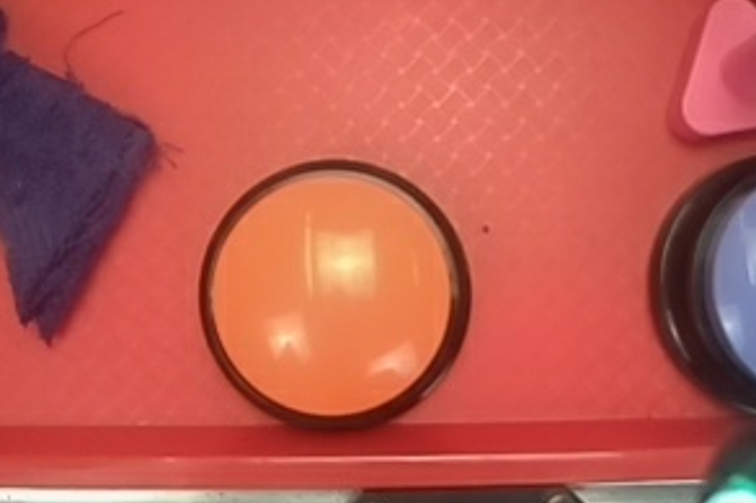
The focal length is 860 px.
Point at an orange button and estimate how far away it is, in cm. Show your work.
Position in the image: (334, 292)
Opposite edges: (202, 294), (468, 294)
Span in the image = 468 - 202 = 266 px
Real span: about 7.7 cm
Distance = focal length * real span / span in the image = 860 * 7.7 / 266 = 24.9 cm
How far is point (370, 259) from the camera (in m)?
0.244
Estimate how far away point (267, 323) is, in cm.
24.3
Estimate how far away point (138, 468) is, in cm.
25.9
